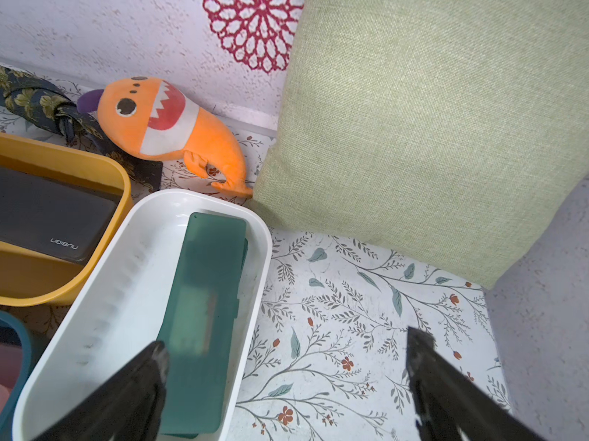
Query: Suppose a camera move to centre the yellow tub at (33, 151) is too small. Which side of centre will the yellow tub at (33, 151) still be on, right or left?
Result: Left.
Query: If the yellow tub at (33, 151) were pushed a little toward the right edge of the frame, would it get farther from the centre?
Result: No.
